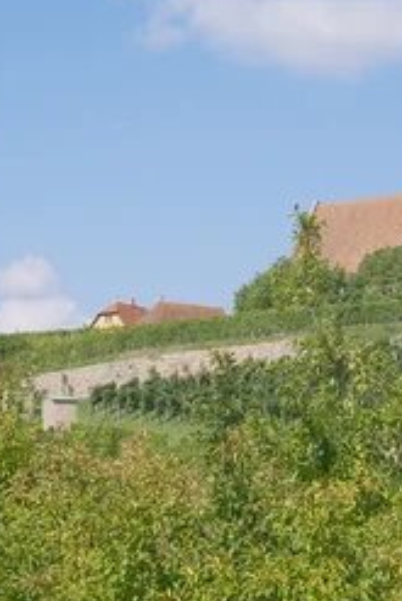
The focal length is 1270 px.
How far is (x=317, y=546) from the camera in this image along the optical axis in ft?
45.0

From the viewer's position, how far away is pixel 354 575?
13.7m

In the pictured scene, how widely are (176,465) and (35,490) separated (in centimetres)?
289

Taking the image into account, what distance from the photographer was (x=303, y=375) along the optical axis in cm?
2504

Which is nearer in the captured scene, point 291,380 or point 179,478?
point 179,478

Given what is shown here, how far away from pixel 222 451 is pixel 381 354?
6288mm

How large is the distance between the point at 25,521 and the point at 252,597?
4.75m

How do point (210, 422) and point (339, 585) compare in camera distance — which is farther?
point (210, 422)

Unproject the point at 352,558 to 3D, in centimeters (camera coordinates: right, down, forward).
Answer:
(166, 285, 1382)

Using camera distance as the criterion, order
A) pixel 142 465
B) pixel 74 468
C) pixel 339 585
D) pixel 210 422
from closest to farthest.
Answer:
pixel 339 585, pixel 142 465, pixel 74 468, pixel 210 422

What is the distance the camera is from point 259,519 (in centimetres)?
1503

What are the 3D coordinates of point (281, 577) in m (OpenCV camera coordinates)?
(0.86, 2.96, 13.40)

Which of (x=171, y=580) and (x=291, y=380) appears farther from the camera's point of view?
(x=291, y=380)

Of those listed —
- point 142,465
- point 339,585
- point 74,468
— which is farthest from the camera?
point 74,468

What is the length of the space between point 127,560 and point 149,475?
1.45 m

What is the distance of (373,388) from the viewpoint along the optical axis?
20656 millimetres

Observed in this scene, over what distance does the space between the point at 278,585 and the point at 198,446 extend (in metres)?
4.89

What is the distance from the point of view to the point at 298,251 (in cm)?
6181

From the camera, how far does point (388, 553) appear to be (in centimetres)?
1356

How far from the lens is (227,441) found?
1587 cm

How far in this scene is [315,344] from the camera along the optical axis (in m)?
29.8

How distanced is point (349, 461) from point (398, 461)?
9.30 ft

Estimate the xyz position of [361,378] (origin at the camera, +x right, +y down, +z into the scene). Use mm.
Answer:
(2521, 1232, 19711)
